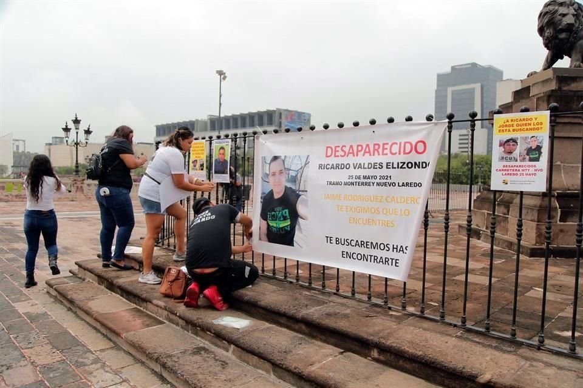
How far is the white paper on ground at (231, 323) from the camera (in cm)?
352.9
